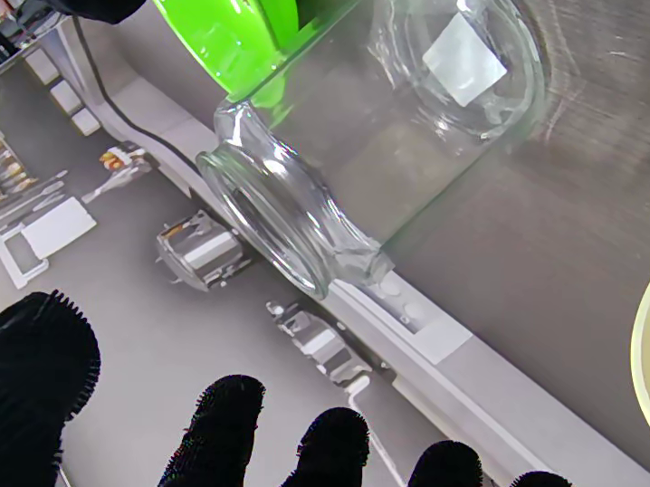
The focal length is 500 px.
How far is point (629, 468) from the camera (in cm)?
42.6
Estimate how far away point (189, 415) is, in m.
0.571
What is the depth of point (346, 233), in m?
0.216
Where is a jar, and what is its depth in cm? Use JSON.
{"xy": [403, 90], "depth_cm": 24.9}
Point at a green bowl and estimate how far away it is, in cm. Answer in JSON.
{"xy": [225, 1], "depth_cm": 32.9}
